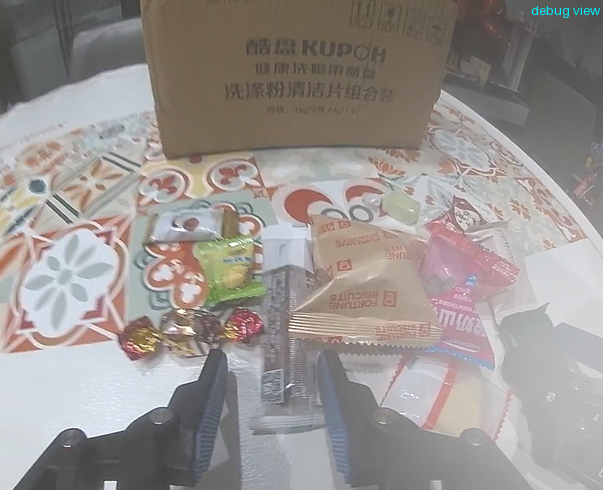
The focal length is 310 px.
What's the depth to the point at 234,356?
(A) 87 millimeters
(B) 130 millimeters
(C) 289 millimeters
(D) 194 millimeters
B
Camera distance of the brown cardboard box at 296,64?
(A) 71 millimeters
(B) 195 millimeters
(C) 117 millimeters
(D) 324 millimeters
B
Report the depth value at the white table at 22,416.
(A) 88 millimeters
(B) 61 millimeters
A
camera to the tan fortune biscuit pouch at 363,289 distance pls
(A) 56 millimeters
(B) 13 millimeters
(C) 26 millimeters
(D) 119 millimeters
D
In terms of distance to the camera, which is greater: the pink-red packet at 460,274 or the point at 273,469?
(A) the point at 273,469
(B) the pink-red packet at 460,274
B
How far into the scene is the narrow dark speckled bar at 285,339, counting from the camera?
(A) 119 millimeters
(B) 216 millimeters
A
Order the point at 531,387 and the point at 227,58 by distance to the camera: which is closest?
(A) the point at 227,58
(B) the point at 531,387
B
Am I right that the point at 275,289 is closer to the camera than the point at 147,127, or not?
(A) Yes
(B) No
A
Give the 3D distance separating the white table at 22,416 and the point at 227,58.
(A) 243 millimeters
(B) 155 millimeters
A
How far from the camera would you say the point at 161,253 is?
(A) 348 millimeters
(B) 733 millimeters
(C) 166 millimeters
C
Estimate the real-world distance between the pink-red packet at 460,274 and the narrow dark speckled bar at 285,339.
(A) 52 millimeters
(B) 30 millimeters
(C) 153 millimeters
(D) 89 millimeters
D
